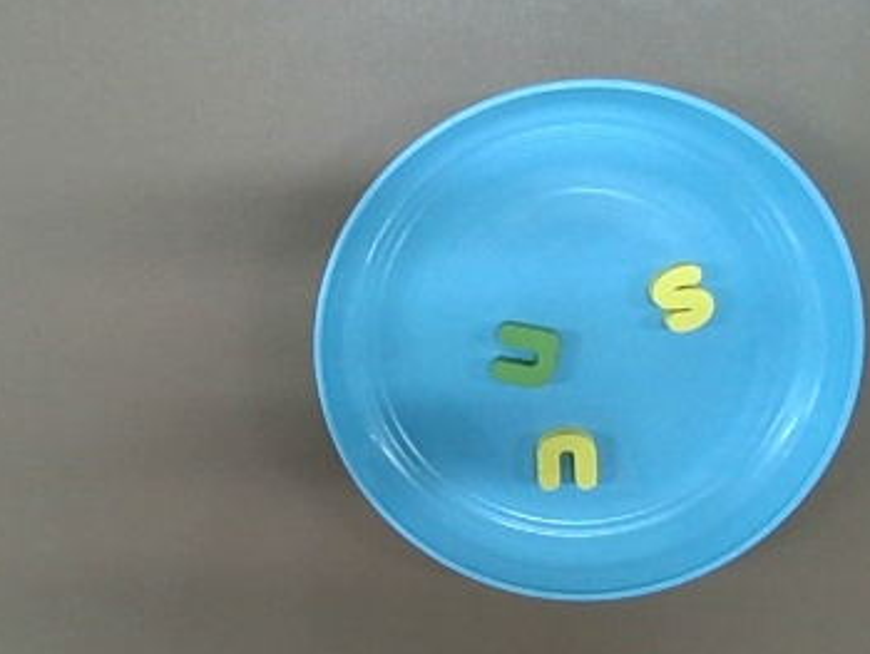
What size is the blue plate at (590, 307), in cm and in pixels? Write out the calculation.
Real size ≈ 19.7 cm
Opposite edges: (316, 339), (863, 339)
Apparent size = 863 − 316 = 547 px
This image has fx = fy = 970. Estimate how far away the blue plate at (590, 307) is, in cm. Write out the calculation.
Depth = focal length × real size ÷ apparent size = 970 × 19.7 ÷ 547 = 34.9 cm
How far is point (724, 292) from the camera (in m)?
0.361
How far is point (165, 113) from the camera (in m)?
0.369
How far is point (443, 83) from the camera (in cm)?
35.7
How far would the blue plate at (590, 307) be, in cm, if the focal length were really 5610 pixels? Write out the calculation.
Depth = focal length × real size ÷ apparent size = 5610 × 19.7 ÷ 547 = 202.0 cm
